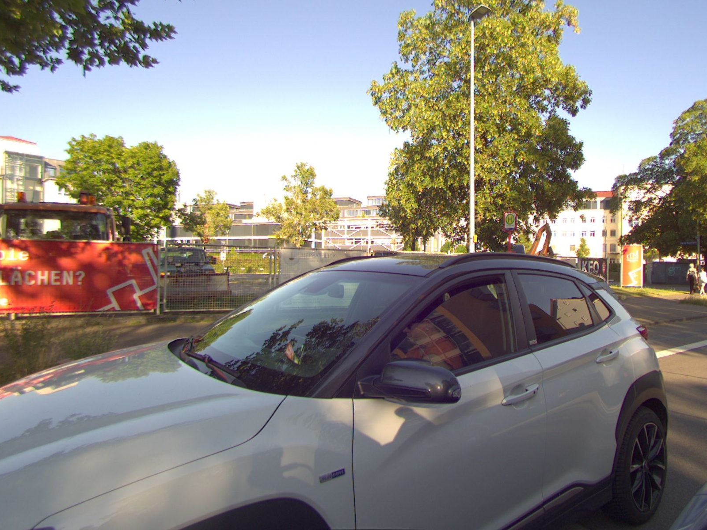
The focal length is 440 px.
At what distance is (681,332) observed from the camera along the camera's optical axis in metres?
10.2

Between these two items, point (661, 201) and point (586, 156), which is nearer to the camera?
point (586, 156)

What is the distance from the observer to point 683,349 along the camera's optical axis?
793 centimetres

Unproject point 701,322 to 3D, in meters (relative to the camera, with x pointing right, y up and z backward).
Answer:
(10.06, -1.60, -12.25)

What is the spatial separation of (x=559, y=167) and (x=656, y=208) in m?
28.8

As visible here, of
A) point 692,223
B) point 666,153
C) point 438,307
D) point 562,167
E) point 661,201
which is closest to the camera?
point 438,307

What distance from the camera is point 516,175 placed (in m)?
17.9

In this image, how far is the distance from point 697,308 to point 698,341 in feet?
28.1

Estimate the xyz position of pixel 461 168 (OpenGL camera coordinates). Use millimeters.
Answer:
(4214, 3574, -16706)

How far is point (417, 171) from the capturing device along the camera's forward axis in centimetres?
1593

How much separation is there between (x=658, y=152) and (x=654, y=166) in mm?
2119

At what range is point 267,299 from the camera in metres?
2.66

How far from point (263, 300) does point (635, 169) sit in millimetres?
45218

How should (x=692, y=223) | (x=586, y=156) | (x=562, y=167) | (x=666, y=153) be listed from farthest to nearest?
1. (x=666, y=153)
2. (x=692, y=223)
3. (x=562, y=167)
4. (x=586, y=156)

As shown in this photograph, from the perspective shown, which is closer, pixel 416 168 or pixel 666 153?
pixel 416 168

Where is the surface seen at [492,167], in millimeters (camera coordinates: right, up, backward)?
(5121, 3419, -15768)

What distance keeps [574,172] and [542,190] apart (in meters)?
1.56

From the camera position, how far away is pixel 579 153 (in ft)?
48.8

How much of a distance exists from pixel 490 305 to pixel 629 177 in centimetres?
4245

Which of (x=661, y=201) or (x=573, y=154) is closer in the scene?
(x=573, y=154)

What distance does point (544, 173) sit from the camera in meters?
15.5

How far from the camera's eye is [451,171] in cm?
1612

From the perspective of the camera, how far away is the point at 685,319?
12.9m
